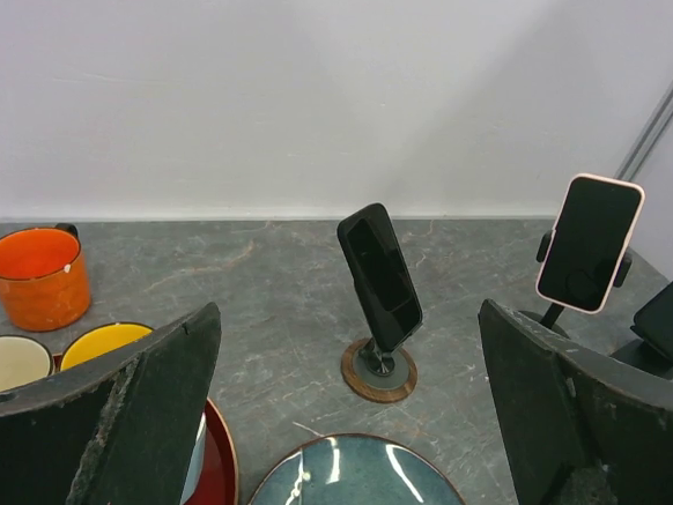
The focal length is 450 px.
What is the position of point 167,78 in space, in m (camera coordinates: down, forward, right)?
(-0.233, 0.613, -0.226)

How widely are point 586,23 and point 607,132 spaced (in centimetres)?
24.3

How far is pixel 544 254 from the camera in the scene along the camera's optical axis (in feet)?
1.69

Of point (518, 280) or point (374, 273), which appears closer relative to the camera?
point (374, 273)

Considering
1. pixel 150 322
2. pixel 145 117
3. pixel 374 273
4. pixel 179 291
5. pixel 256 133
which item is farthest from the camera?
pixel 256 133

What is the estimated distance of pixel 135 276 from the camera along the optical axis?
1.988 ft

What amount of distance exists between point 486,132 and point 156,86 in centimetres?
54.0

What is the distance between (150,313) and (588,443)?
55.5cm

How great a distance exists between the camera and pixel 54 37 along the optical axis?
0.56 meters

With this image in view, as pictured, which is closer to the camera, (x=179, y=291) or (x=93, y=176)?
(x=179, y=291)

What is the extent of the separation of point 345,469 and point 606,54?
0.79 m

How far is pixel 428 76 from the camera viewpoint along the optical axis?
70.7 centimetres

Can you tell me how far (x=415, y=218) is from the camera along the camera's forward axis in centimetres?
84.5

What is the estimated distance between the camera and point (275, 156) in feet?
2.38

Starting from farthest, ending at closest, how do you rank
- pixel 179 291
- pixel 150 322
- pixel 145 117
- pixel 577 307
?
pixel 145 117 → pixel 179 291 → pixel 150 322 → pixel 577 307

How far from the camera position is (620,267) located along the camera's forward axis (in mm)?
473

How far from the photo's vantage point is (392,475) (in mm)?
433

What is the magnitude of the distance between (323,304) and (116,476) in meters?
0.54

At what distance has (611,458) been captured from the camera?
7.3 cm

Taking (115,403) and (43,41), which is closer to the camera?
(115,403)

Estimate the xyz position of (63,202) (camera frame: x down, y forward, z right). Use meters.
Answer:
(-0.074, 0.684, -0.405)

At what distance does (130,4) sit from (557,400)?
2.093 ft

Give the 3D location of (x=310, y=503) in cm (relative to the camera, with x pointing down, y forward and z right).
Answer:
(22.7, 40.6, -2.3)
